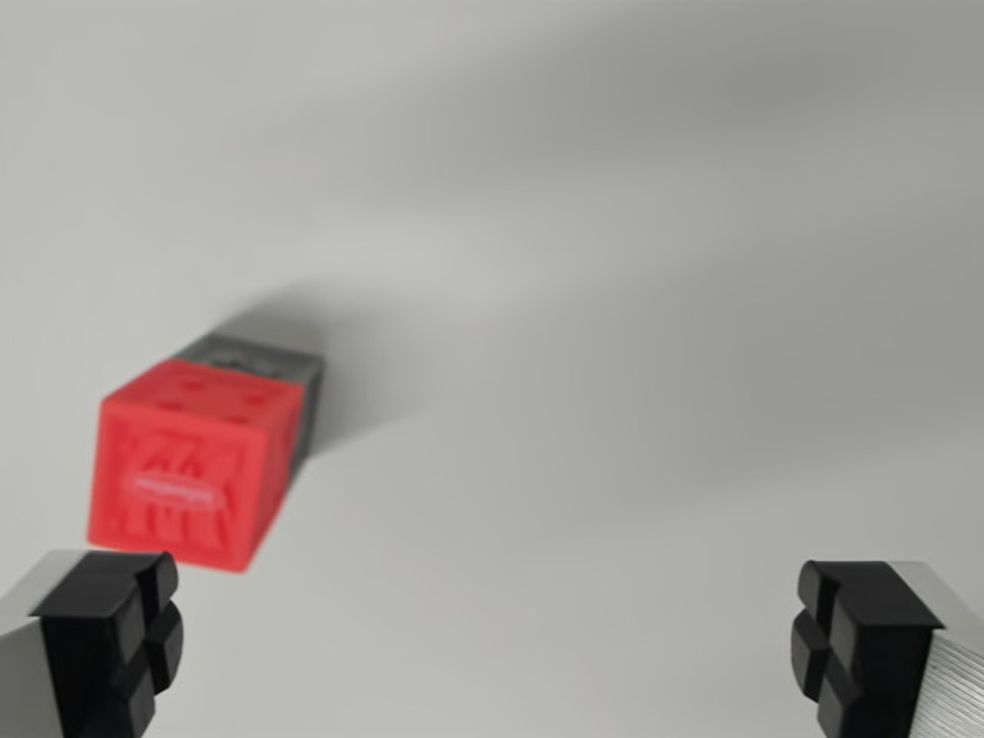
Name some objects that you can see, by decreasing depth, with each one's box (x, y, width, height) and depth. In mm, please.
1. gray block: [174, 332, 150, 142]; 341 mm
2. red block: [89, 358, 215, 212]; 261 mm

